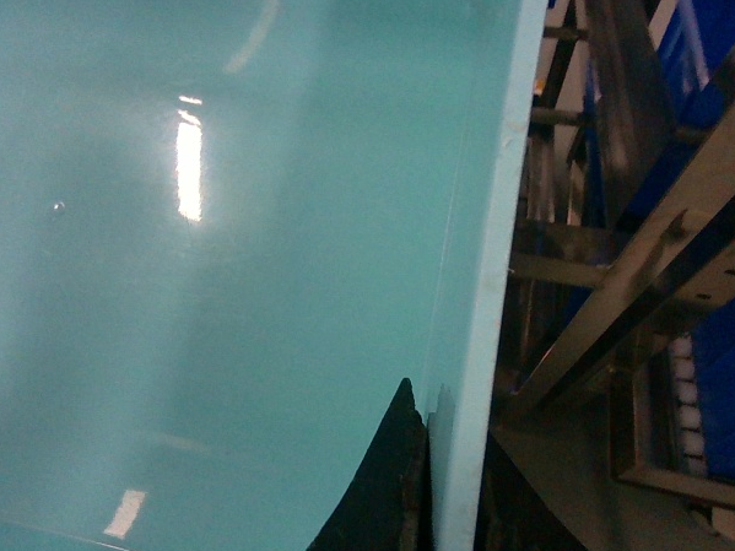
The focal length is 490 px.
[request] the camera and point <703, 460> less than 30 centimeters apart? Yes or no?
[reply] No
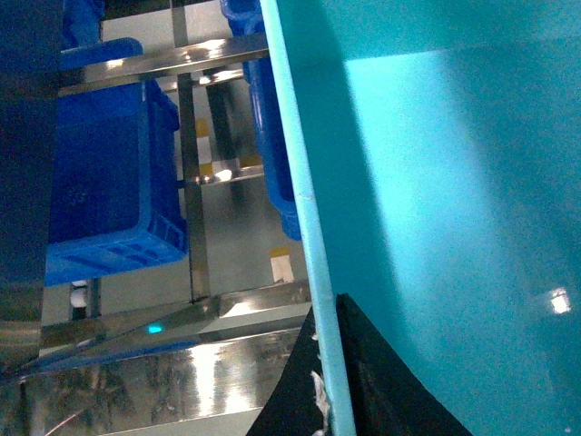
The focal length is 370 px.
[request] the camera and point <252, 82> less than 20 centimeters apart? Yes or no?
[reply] No
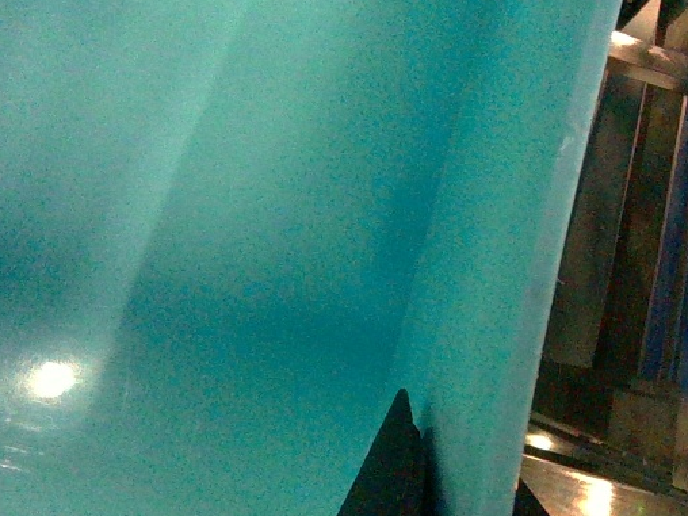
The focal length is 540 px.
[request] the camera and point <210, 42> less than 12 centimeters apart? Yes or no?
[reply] No
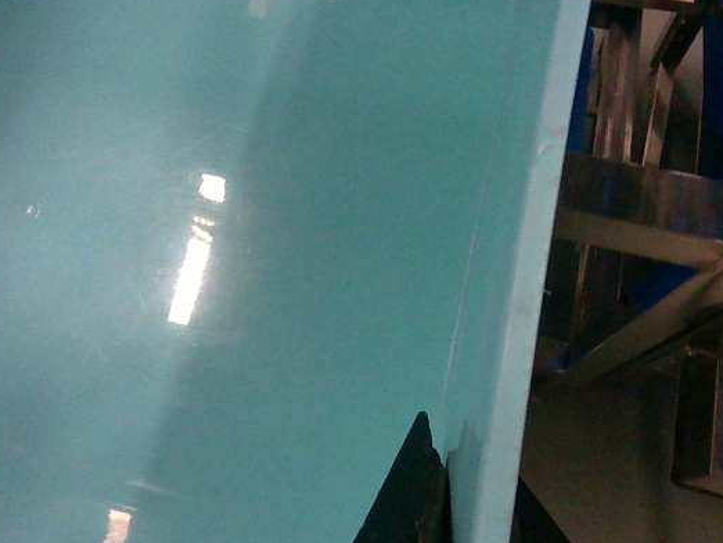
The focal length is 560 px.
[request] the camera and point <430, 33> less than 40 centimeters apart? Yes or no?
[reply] Yes
